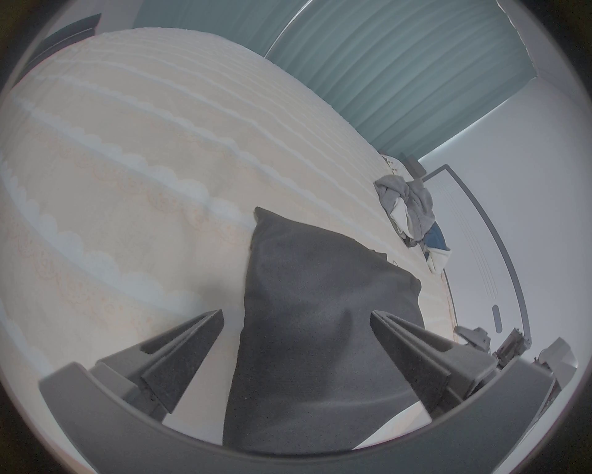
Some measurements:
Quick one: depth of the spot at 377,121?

115.0 cm.

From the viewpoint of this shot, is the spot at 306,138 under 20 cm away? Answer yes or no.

No.

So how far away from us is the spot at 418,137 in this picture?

116.6 cm.

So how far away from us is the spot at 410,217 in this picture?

37.6 cm.

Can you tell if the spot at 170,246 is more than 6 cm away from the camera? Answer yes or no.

Yes.

